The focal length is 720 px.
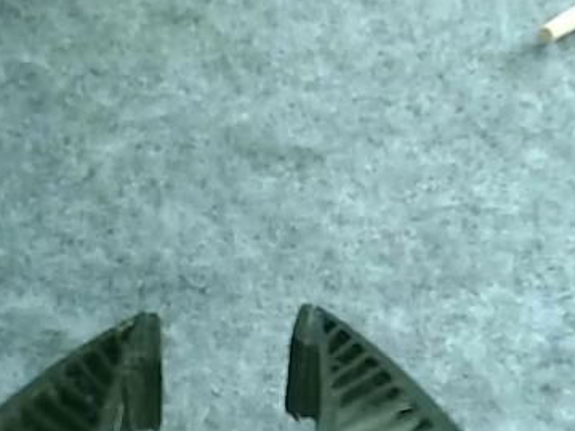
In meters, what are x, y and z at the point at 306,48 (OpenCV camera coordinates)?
(0.004, -0.035, 0.152)

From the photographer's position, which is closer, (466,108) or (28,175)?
(28,175)

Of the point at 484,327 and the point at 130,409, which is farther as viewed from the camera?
the point at 484,327

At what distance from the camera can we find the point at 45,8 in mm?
141

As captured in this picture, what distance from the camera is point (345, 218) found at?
150 mm

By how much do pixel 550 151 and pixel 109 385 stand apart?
10.8 cm

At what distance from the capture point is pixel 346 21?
15.5 cm

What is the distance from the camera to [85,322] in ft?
0.448

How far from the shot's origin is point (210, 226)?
144mm

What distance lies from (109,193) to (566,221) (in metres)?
0.097

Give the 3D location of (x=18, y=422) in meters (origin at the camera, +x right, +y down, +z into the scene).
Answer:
(-0.035, 0.027, 0.093)

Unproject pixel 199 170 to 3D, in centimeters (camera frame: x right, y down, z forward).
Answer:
(-1.8, -0.9, 14.4)

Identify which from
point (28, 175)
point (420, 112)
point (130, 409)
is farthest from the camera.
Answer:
point (420, 112)

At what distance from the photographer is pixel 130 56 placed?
144 millimetres

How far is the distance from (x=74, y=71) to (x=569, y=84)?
4.22 inches

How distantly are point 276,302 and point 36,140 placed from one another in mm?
57

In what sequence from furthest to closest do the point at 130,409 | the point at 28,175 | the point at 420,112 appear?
the point at 420,112 → the point at 28,175 → the point at 130,409

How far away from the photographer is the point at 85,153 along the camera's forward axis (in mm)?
140

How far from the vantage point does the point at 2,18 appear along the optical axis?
0.455 ft

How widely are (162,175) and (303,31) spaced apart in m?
0.043

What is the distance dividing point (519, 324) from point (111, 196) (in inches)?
3.47

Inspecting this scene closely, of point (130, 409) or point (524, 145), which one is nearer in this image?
point (130, 409)

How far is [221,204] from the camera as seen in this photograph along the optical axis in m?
0.145
